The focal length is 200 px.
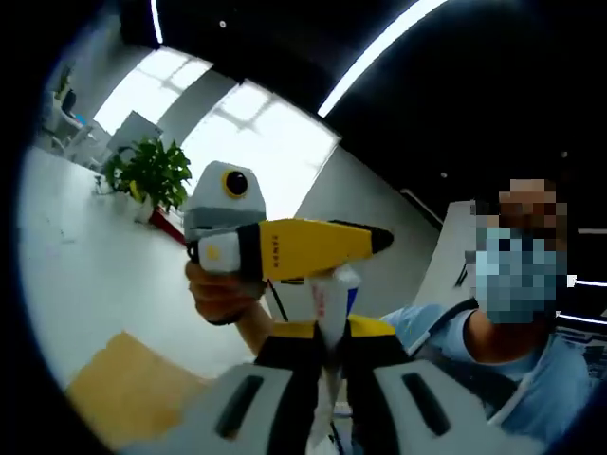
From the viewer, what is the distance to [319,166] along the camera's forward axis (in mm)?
2576

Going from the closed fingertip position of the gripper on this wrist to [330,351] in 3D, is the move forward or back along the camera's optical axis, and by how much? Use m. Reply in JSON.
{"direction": "back", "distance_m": 0.030}

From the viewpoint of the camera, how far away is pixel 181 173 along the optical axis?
2.227ft

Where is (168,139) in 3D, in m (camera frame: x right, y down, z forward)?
(-2.027, -1.204, 1.770)

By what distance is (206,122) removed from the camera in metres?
1.998

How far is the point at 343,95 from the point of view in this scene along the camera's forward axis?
1.708 metres

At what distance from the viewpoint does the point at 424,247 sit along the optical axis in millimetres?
3009

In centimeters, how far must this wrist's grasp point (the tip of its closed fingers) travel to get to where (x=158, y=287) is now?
44.4

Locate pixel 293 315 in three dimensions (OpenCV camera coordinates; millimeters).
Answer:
(-403, 1051, 2382)

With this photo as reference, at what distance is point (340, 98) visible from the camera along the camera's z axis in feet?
5.748

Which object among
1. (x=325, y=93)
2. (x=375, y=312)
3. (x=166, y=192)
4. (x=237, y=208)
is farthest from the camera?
(x=375, y=312)

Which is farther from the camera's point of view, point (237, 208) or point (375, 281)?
point (375, 281)

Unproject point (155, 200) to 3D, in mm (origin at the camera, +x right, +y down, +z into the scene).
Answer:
(-670, -128, 566)

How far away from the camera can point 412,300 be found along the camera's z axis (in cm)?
295.8

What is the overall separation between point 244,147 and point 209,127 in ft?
1.991

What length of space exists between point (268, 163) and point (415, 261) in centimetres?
260.8

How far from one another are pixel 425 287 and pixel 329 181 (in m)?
2.122

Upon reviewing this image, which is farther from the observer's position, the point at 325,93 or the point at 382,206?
the point at 382,206

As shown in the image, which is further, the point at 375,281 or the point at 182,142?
the point at 375,281

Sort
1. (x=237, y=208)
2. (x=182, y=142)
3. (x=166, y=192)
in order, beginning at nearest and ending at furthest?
(x=237, y=208)
(x=166, y=192)
(x=182, y=142)

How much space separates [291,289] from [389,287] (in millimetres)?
1434

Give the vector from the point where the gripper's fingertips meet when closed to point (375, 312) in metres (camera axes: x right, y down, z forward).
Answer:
(0.738, 1.118, 2.593)

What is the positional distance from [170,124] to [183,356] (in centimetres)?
289.9

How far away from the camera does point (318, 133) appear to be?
100.71 inches

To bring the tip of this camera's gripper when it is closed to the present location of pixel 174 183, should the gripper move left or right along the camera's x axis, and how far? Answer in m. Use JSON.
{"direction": "left", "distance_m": 0.650}

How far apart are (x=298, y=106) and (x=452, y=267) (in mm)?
3057

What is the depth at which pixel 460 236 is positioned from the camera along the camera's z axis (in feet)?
7.709
